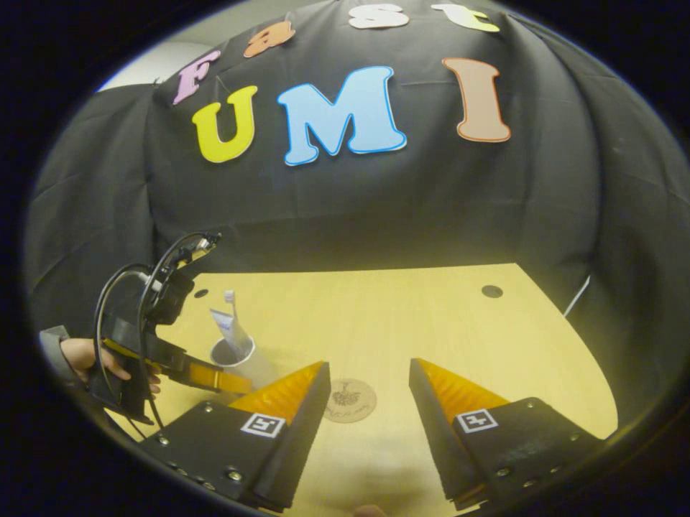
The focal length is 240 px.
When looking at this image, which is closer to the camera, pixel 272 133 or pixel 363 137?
pixel 363 137

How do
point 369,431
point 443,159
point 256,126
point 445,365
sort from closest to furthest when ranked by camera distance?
1. point 369,431
2. point 445,365
3. point 443,159
4. point 256,126

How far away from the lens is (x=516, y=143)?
39.7 centimetres

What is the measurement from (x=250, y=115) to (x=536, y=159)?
0.853 metres

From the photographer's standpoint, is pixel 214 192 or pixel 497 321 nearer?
pixel 497 321

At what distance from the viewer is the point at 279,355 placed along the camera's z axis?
0.363m

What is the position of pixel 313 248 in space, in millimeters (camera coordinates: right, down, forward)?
(-97, -37, 709)

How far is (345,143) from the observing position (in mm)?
538

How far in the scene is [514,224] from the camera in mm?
497

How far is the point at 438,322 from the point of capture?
393mm

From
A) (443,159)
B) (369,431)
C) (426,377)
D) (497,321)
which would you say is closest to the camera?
(426,377)

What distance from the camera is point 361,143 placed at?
0.523m

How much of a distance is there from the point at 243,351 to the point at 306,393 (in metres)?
0.225

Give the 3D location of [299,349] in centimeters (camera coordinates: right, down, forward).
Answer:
(-8.4, 18.1, 37.7)

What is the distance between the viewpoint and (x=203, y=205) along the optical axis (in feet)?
2.407

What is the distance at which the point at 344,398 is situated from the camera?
0.846 ft

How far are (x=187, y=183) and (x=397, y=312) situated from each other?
2.928 ft

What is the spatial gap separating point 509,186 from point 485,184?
7.2 cm

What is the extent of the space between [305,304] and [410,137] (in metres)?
0.523

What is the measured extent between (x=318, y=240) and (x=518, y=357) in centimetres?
60.8

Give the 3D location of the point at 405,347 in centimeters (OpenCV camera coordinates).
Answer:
(9.7, 16.8, 34.9)

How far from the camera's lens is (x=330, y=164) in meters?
0.577

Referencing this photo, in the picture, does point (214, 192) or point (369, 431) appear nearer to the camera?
point (369, 431)
